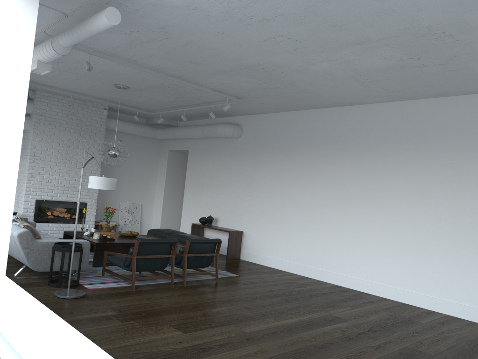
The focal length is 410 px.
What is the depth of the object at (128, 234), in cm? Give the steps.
Edge pixels: (118, 233), (139, 233)
Actual span ≈ 39.2 cm
Span in the image = 139 - 118 = 21 px
Depth = focal length · actual span / span in the image = 410 · 39.2 / 21 = 765.3 cm
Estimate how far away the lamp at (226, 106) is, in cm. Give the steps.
Edge pixels: (228, 98), (223, 109)
Actual span ≈ 21.7 cm
Span in the image = √((228 - 223)² + (109 - 98)²) = 12 px
Depth = focal length · actual span / span in the image = 410 · 21.7 / 12 = 741.4 cm
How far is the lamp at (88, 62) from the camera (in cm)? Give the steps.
Edge pixels: (89, 54), (92, 70)
Actual span ≈ 22.9 cm
Span in the image = √((92 - 89)² + (70 - 54)²) = 16 px
Depth = focal length · actual span / span in the image = 410 · 22.9 / 16 = 586.8 cm
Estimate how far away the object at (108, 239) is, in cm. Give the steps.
Edge pixels: (100, 239), (115, 240)
Actual span ≈ 24.6 cm
Span in the image = √((115 - 100)² + (240 - 239)²) = 15 px
Depth = focal length · actual span / span in the image = 410 · 24.6 / 15 = 672.4 cm
